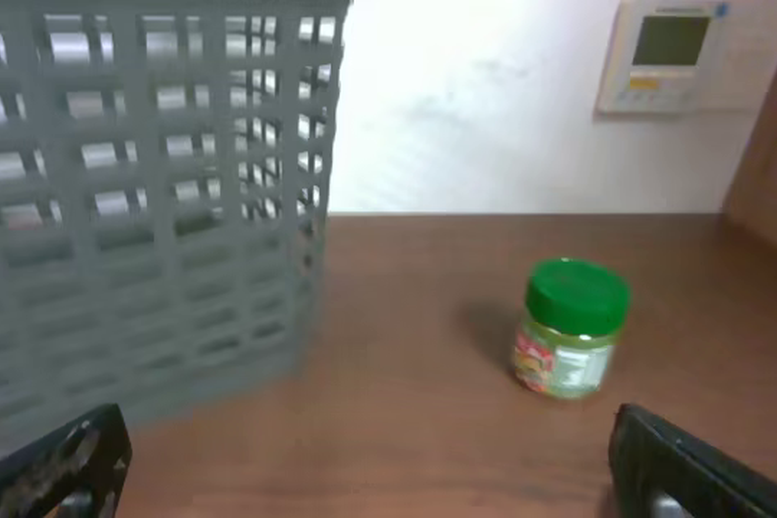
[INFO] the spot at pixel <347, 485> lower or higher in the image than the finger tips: lower
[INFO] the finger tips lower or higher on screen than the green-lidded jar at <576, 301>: lower
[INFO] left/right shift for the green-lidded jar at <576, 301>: 13.2 centimeters right
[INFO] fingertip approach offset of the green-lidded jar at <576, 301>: 19.5 centimeters
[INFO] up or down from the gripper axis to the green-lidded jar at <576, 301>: down
